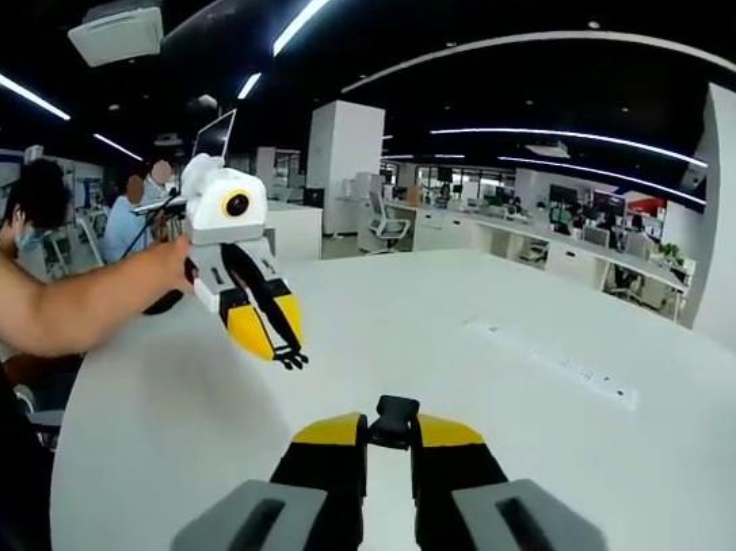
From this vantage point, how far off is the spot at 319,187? 486.5 centimetres.
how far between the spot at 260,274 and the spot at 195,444 16.7 centimetres.
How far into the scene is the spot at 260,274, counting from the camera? 24.8 centimetres.
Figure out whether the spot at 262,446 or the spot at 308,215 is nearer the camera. The spot at 262,446.
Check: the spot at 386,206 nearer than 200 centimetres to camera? Nope.
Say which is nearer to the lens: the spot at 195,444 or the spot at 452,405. The spot at 195,444.
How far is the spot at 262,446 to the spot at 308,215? 201.9 centimetres.
